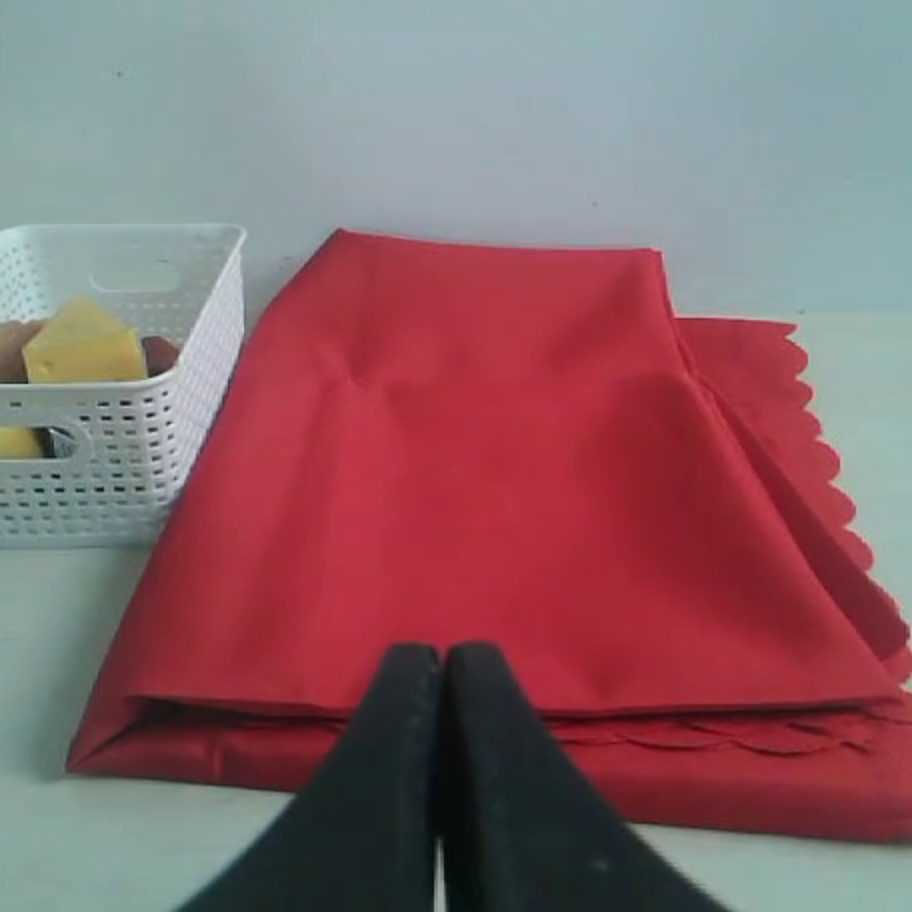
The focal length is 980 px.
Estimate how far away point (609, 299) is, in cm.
62.5
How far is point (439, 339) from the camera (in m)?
0.604
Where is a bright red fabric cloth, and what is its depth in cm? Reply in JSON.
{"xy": [473, 441], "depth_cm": 52.3}
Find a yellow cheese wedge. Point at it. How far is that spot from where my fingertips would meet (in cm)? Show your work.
Where the fingertips would meet: at (448, 718), depth ≈ 12.0 cm
Yellow cheese wedge: at (83, 345), depth ≈ 46.3 cm
Ahead = object depth - fingertip depth = 46.3 - 12.0 = 34.3 cm
Right of the fingertips ≈ -16.7 cm
Down from the fingertips ≈ -7.9 cm
Distance = √(ahead² + right² + down²) = √(34.3² + (-16.7)² + (-7.9)²) = 39.0 cm
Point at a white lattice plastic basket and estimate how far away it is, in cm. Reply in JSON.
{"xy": [167, 279], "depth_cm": 61.5}
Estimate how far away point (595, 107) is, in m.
0.620
